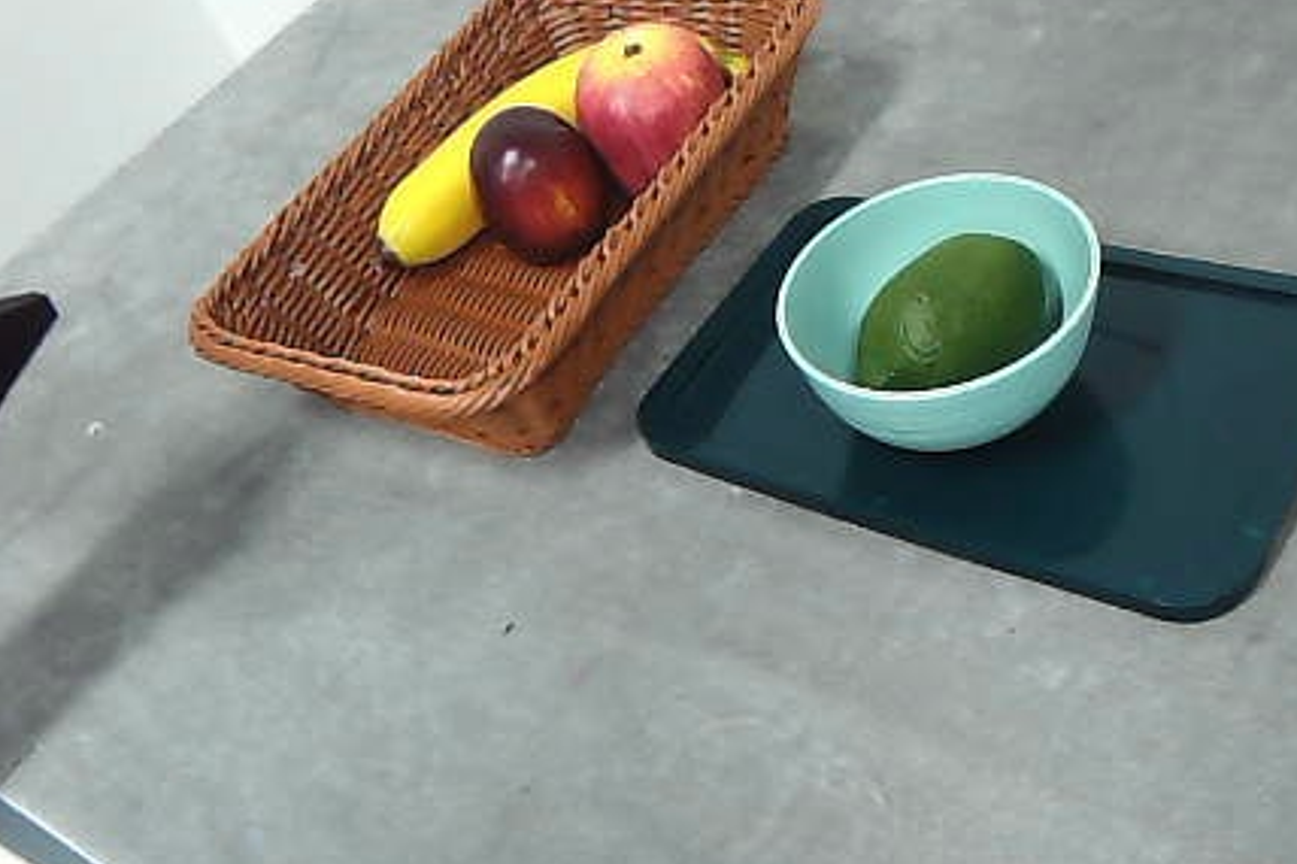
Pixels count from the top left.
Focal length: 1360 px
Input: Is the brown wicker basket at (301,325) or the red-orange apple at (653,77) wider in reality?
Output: the brown wicker basket
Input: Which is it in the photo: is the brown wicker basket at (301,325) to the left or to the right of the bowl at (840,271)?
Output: left
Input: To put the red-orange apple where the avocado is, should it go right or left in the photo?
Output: right
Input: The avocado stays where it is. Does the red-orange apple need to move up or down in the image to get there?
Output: down
